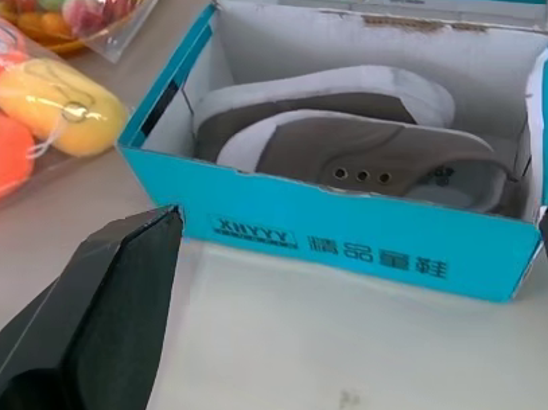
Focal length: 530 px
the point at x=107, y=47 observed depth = 17 inches.
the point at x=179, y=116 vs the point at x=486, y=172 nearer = The point at x=486, y=172.
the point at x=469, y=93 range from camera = 12 inches.
